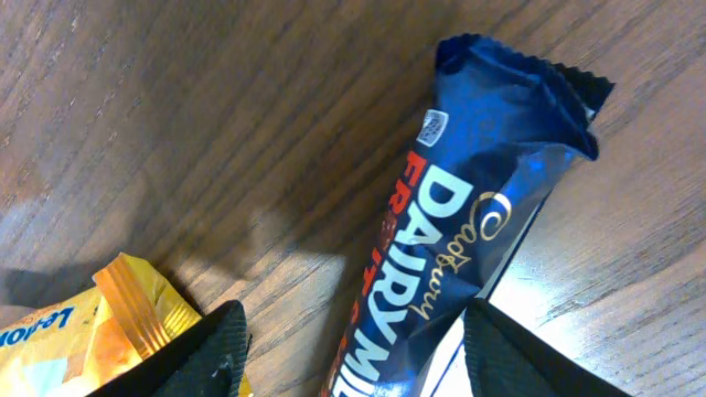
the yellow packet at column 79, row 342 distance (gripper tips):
2.8 in.
